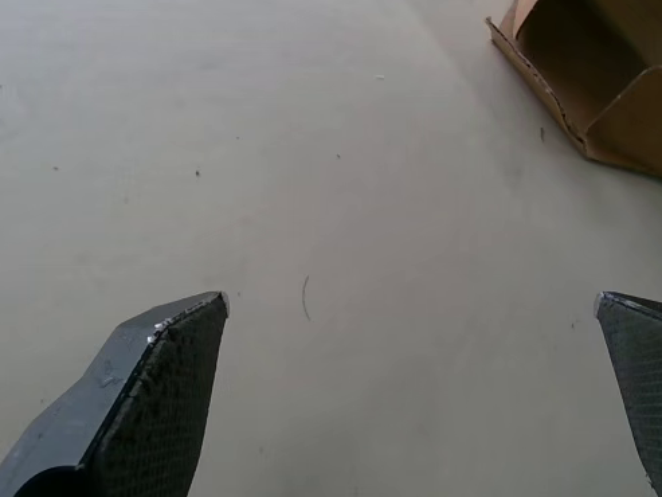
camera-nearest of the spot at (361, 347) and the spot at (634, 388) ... spot at (634, 388)
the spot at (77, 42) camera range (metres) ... 0.135
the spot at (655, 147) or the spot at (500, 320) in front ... spot at (500, 320)
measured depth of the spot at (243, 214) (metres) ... 0.125
